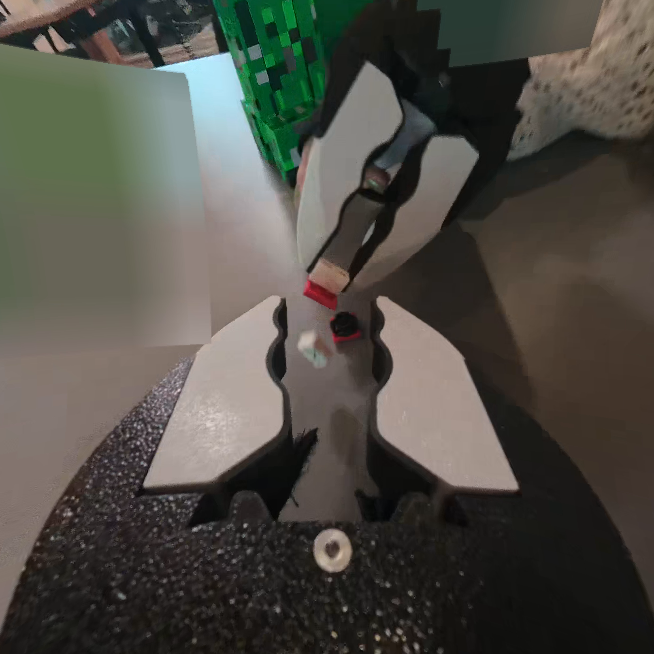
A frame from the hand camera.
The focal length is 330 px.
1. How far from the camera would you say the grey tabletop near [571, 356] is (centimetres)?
16.1 cm.
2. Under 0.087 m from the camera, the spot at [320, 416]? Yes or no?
No.
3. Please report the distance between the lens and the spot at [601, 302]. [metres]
0.173 m.
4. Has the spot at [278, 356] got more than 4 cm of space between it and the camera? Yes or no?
Yes.
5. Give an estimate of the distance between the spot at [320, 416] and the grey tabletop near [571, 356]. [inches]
5.1 in.
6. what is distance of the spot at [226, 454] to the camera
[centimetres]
6.8 cm.
